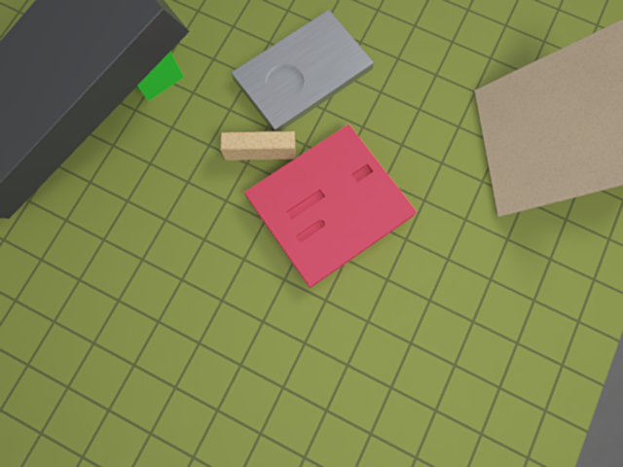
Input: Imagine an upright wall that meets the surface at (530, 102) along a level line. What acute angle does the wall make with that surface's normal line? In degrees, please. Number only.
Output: 48
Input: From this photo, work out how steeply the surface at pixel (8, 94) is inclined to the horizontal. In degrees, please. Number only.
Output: 18
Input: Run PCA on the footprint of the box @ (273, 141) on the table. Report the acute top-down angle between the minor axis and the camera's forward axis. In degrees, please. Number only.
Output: 1
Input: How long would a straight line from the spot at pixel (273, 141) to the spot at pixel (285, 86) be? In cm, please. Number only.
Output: 5.5
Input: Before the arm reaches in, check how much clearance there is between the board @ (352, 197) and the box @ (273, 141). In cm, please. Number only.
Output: 0.4
